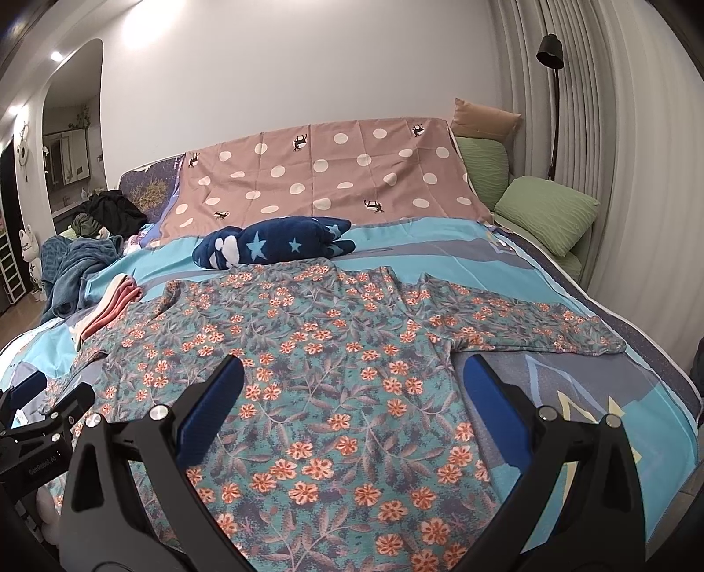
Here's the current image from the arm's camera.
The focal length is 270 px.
The spot at pixel (425, 192) sits deeper in the scene than the spot at pixel (324, 274), by 66.3 centimetres.
Out of the spot at pixel (513, 99) and the spot at pixel (183, 385), the one further from the camera is the spot at pixel (513, 99).
The depth of the spot at pixel (460, 65) is 115.8 centimetres.
The spot at pixel (183, 385) lies at a distance from the spot at pixel (324, 274) of about 27.6 centimetres.
From the viewpoint of this photo, the spot at pixel (479, 346) is 27.5 centimetres away.
The estimated distance from the spot at pixel (469, 127) to the spot at pixel (513, 99) is 40.3 centimetres.
